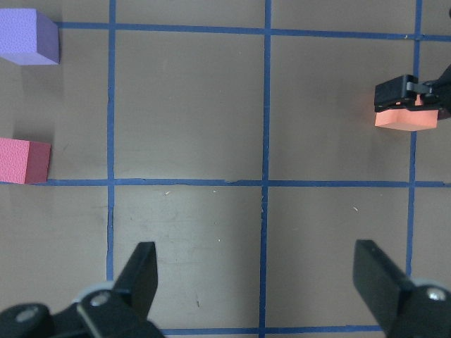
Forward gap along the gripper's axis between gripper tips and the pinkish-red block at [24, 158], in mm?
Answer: 284 millimetres.
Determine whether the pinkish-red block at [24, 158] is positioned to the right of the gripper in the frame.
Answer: No.
